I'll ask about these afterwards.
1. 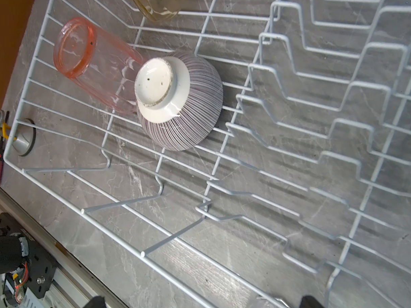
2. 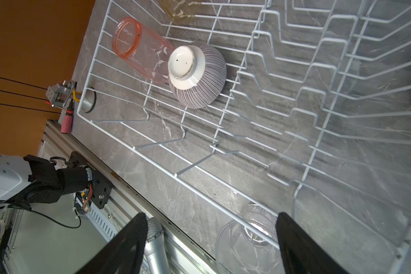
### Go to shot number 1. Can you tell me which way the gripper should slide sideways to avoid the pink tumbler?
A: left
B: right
B

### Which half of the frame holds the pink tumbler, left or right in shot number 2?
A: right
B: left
B

